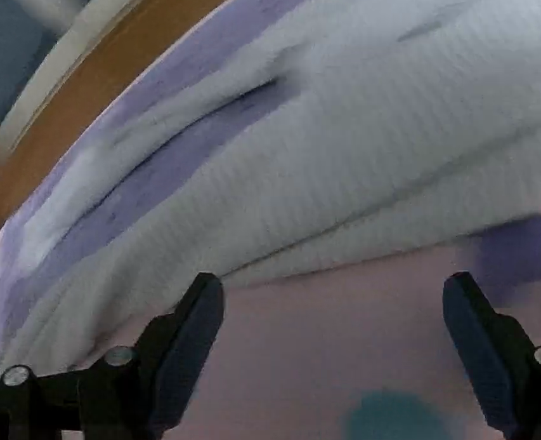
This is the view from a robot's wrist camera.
[request] the depth at point (168,385), in millimeters?
[reply] 81 mm
[request] Tell me how far into the scene point (169,373) sits, measured from the camera. Answer in millimeters.
[reply] 82 mm
[request] Looking at this photo, is point (517,385) farther from the camera than point (158,356)? (yes/no)
[reply] no
[request] How far apart, point to point, are point (158,356) and point (168,385), in millimeters?
[reply] 7 mm
[request] Is it the case that point (155,371) lies farther from the camera than point (196,439)? (yes/no)
[reply] no
[request] From where this photo was taken, how far away is point (245,403), in millimeters?
[reply] 185 mm
